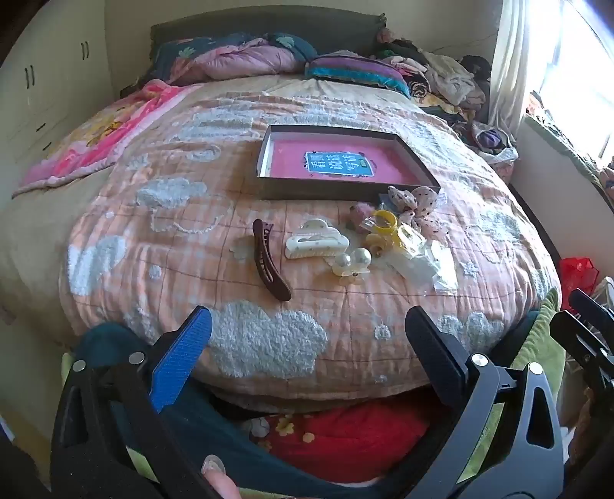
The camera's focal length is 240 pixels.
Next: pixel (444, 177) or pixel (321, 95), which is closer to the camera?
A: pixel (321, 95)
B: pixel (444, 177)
B

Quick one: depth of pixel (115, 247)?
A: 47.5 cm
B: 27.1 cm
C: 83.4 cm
B

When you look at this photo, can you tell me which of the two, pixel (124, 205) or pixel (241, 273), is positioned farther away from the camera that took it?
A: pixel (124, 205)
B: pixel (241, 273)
A

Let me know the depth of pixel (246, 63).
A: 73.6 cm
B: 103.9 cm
B

